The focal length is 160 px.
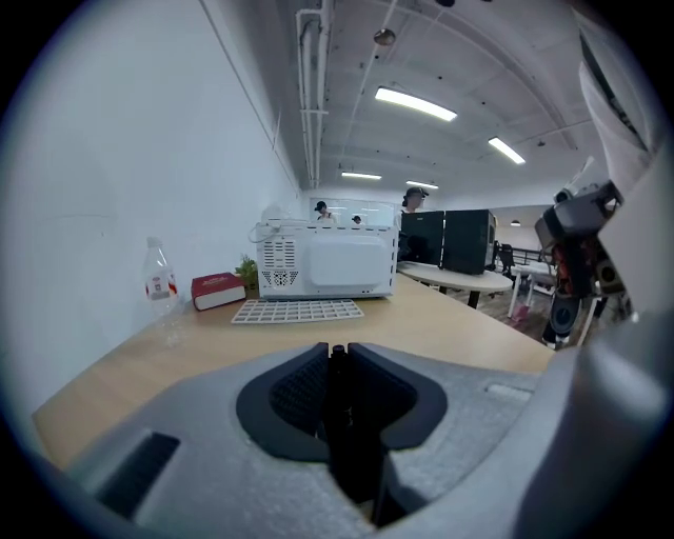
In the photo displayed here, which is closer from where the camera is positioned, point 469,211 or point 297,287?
point 297,287

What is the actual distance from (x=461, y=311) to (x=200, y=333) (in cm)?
77.3

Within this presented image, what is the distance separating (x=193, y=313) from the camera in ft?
1.242

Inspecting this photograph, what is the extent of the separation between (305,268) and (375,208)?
19.154ft

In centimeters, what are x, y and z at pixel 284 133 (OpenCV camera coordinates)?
(-89.7, -229.4, 217.6)

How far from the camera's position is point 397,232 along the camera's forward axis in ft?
1.668

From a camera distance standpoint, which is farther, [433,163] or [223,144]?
[433,163]

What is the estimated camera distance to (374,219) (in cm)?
576.4

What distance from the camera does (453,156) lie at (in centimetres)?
393.0

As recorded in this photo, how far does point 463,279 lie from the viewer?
886 mm

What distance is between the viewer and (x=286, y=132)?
7.595ft

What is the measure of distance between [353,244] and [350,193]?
18.610ft

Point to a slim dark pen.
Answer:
[340, 416]

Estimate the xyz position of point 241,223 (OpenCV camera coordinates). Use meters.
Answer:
(-0.764, -0.342, 1.136)

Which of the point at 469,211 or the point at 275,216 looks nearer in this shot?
the point at 469,211

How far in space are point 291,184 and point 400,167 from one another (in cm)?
431.4

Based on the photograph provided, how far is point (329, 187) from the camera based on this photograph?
17.610 feet

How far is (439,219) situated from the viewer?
1.180 m
